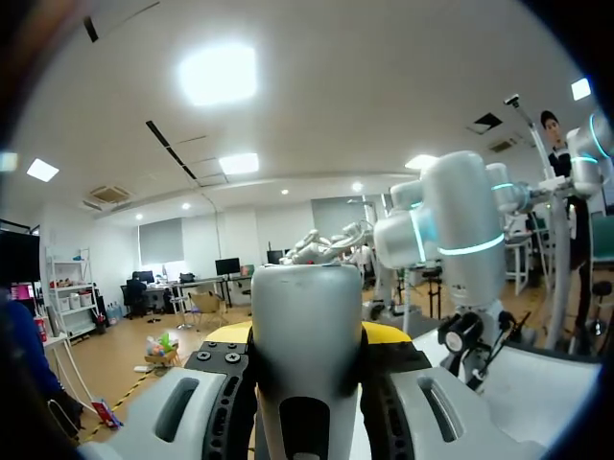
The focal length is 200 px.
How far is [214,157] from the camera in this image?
101.71 inches

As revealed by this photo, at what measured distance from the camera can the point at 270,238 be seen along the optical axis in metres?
4.959

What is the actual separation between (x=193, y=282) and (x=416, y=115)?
18.458ft

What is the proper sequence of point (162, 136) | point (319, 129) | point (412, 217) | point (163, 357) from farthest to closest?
1. point (319, 129)
2. point (162, 136)
3. point (163, 357)
4. point (412, 217)

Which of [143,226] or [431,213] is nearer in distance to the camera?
[431,213]

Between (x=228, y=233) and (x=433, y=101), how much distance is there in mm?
4891

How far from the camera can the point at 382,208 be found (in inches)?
210.94

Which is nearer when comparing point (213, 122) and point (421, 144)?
point (213, 122)

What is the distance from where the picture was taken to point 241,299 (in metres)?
4.615

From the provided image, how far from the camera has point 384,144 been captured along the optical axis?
117.15 inches

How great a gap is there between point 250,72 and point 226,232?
4032mm

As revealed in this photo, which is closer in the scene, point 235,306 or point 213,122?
point 213,122

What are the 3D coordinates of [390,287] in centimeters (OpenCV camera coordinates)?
(92.6, 57.9, 221.1)

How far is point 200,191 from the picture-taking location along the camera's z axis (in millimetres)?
3470

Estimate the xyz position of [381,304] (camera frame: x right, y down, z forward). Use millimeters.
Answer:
(829, 797, 2243)

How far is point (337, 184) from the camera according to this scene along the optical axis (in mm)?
4515

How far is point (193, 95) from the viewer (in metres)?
1.238

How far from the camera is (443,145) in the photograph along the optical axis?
2.922m

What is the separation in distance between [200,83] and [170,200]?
9.853 feet

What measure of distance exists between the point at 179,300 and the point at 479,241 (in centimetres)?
428.6

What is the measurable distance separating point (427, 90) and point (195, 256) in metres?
5.603

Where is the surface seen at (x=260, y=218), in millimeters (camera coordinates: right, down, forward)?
(-1289, -471, 4962)

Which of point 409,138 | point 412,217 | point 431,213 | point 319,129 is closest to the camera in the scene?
point 431,213
